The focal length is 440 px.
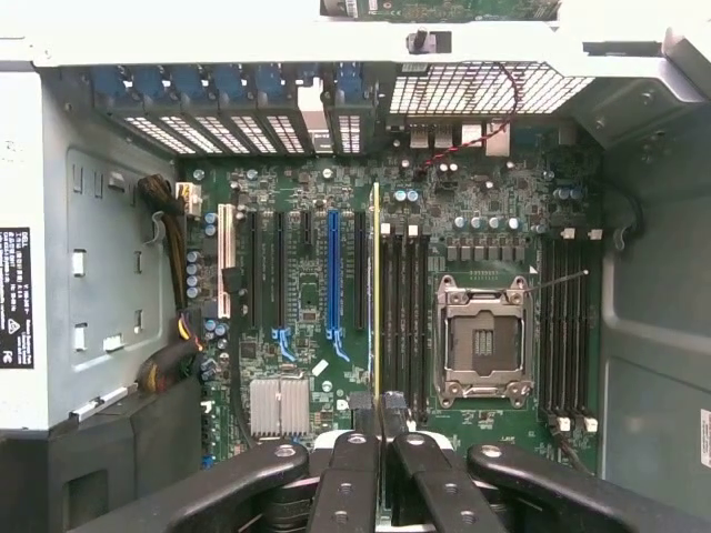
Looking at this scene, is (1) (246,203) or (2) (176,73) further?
(1) (246,203)

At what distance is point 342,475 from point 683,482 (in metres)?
0.269

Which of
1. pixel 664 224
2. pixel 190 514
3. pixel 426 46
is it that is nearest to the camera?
pixel 190 514

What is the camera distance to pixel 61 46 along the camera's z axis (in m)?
0.188

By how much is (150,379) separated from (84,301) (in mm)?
72

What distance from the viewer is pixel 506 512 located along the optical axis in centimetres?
9.6

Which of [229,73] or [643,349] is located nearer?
[229,73]

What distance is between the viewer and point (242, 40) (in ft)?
0.615

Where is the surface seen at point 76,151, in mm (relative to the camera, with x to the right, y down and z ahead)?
(-141, -61, 219)

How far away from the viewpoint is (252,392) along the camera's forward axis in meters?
0.334

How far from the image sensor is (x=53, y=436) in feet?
0.654

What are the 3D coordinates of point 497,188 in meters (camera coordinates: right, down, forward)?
(0.110, -0.065, 0.337)

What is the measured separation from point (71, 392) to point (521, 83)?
293 mm

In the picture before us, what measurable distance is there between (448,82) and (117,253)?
218 mm

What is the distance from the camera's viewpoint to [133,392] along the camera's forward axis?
26.9 cm

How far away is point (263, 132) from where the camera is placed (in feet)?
0.906

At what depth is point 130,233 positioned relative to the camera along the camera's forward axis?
10.81 inches
